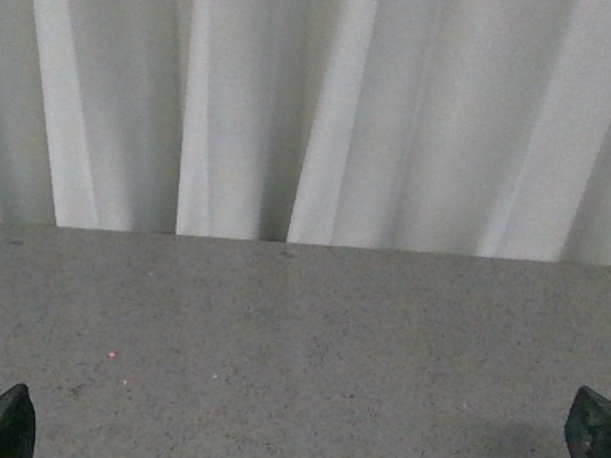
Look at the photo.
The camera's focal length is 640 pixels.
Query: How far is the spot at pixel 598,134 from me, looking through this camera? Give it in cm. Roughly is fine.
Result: 65 cm
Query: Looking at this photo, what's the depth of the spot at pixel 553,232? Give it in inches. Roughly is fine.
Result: 28 in
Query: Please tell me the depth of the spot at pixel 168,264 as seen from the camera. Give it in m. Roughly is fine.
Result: 0.63 m
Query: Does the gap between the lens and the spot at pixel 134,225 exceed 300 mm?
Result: yep
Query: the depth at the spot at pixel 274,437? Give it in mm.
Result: 439 mm
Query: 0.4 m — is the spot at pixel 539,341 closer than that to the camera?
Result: nope
